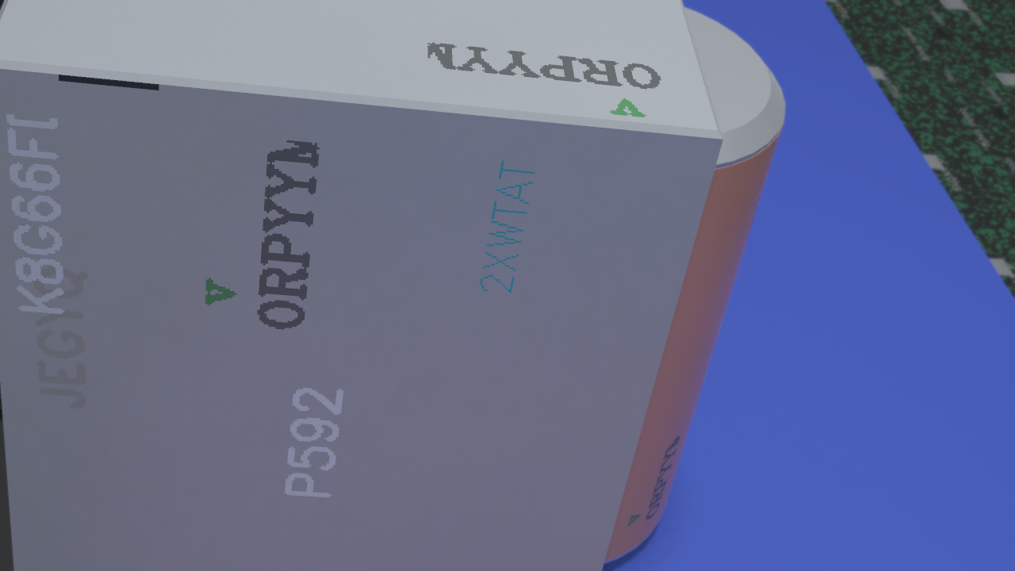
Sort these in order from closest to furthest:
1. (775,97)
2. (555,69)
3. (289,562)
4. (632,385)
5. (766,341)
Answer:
(555,69) → (632,385) → (289,562) → (775,97) → (766,341)

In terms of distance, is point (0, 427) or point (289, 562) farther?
point (0, 427)

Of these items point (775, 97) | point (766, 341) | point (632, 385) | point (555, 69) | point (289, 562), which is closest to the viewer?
point (555, 69)

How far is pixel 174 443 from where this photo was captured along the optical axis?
230mm

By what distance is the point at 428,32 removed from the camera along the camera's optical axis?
209 millimetres

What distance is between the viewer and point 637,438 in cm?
23.4

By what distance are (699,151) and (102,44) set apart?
0.078 meters

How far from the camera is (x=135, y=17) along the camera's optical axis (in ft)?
0.660

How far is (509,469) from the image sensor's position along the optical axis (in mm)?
237

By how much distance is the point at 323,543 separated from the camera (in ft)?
0.805

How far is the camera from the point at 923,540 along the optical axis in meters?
0.389

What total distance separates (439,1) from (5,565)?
187 millimetres

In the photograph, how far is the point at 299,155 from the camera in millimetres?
199

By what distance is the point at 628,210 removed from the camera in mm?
207

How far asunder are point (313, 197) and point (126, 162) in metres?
0.024

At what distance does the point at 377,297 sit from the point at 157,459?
1.80 inches

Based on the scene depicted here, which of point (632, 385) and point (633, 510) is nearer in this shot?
point (632, 385)

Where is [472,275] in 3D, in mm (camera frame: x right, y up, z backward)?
(-5, 1, -213)

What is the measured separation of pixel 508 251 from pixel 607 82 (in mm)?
27

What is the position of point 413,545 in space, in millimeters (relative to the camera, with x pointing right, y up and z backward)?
(-15, -42, -247)

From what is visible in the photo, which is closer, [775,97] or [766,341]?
[775,97]

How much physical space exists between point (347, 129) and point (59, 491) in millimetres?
80

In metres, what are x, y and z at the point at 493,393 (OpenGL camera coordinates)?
(-0.002, -0.016, -0.227)
